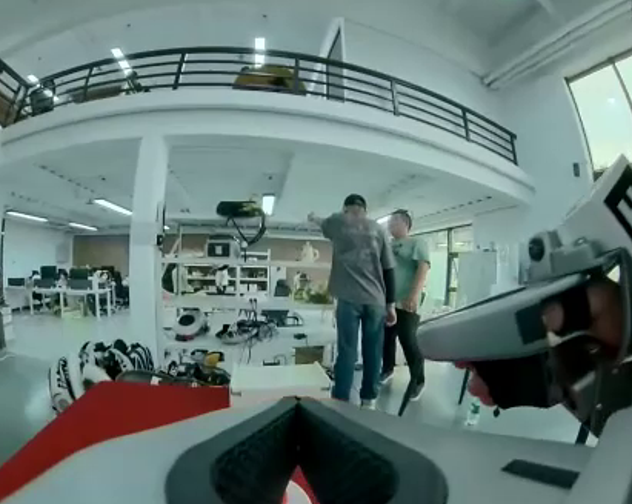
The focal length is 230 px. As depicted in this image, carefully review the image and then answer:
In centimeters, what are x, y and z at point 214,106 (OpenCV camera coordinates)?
(-96.0, -146.4, 201.6)

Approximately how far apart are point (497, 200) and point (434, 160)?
7.387 ft

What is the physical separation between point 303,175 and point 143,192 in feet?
7.754

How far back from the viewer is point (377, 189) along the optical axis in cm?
428.8

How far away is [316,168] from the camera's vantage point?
337.3 centimetres

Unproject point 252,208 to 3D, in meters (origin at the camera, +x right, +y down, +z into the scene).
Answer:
(-0.588, -0.422, 2.139)

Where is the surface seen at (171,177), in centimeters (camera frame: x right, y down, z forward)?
(-241.1, -133.5, 348.6)

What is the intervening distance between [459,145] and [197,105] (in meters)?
3.100

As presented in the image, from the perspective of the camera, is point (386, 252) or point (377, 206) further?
point (377, 206)

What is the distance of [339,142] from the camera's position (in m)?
2.360

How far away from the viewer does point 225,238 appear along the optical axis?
2278mm

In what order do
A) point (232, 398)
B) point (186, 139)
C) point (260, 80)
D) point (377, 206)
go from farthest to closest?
point (377, 206), point (260, 80), point (186, 139), point (232, 398)

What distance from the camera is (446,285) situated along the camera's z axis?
18.131 ft

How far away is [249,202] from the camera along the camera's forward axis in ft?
7.103

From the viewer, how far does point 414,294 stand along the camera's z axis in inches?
78.69

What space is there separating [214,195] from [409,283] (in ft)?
13.768

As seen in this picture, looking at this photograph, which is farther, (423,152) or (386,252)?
(423,152)

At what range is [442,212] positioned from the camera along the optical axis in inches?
210.14

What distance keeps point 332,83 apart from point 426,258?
234.8 cm

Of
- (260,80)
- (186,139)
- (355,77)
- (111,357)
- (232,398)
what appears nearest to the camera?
(232,398)

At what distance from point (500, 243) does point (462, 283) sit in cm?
106.9

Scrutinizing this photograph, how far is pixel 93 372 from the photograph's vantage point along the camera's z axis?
40.69 inches

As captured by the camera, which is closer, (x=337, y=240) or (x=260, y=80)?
(x=337, y=240)
